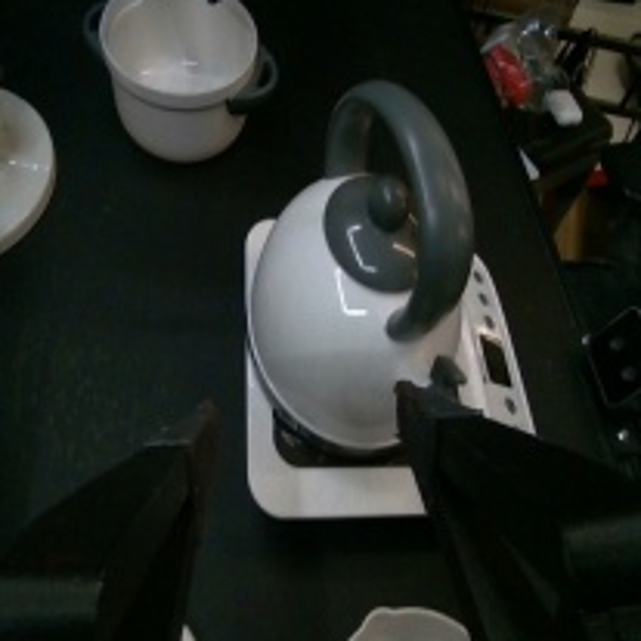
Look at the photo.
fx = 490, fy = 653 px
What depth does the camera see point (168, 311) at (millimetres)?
Point (168, 311) appears at a camera distance of 320mm.
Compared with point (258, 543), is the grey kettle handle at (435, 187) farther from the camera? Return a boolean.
false
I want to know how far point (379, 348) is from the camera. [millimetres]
Point (379, 348) is at a depth of 230mm.
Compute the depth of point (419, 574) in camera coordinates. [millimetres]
The picture puts point (419, 574) at a depth of 276mm.
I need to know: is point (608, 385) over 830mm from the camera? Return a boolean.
false
